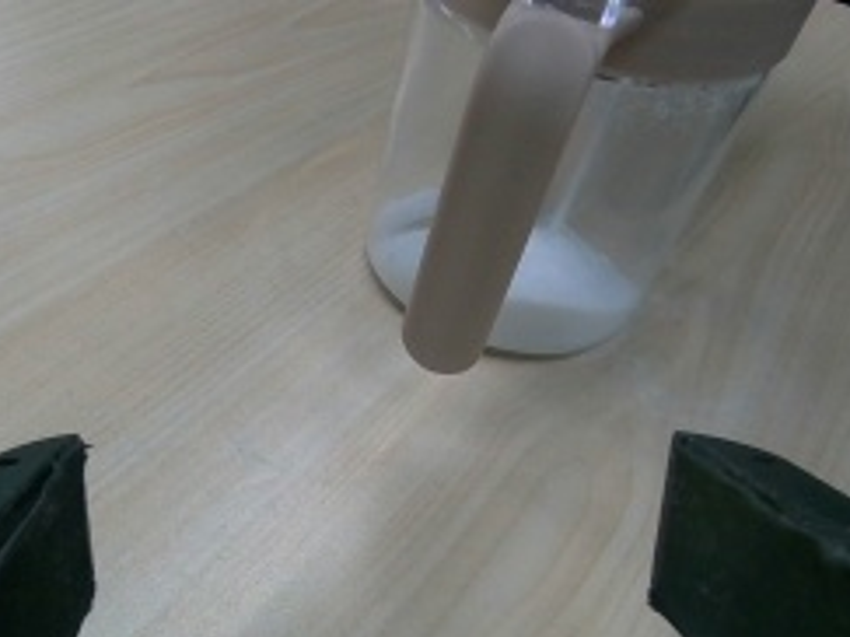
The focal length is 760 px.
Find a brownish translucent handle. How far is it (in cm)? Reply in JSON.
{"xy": [543, 54], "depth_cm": 11.9}
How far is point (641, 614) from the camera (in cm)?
15.5
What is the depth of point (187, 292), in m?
0.201
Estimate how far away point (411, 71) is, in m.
0.171
